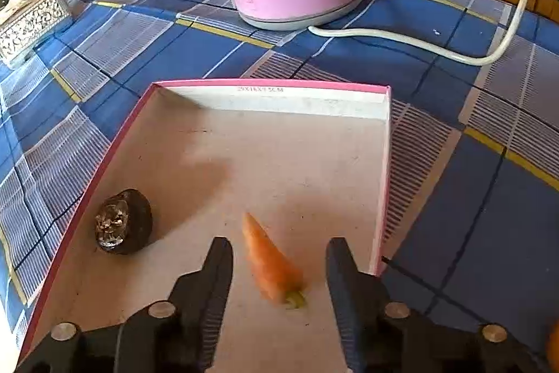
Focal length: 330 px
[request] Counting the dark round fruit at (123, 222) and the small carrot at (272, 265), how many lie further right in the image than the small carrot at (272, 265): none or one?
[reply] None
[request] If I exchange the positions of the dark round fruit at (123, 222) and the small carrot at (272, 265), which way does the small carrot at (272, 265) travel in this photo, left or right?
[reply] Left
